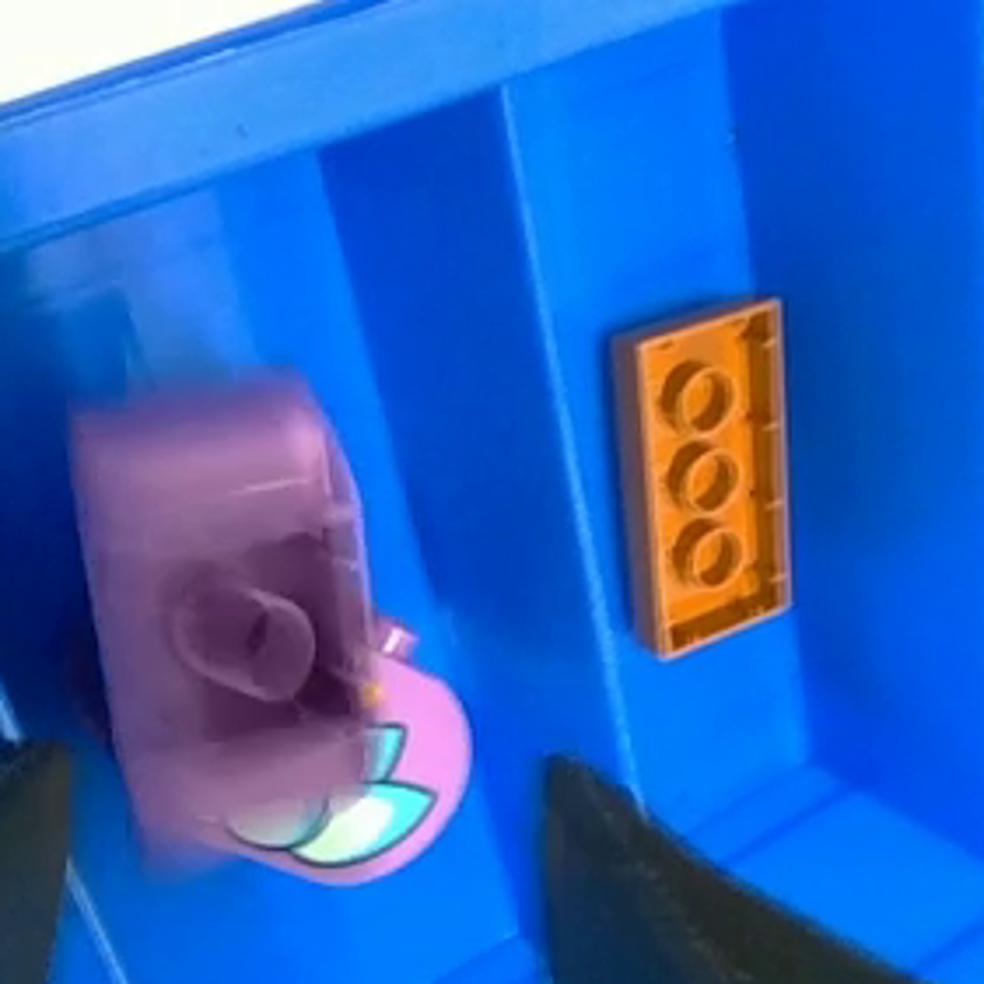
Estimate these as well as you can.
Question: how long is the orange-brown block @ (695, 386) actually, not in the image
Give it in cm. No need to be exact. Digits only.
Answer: 6

